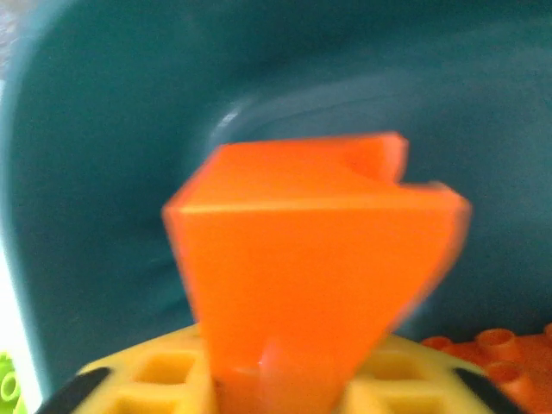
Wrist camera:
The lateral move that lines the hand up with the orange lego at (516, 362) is 6.3 centimetres right.
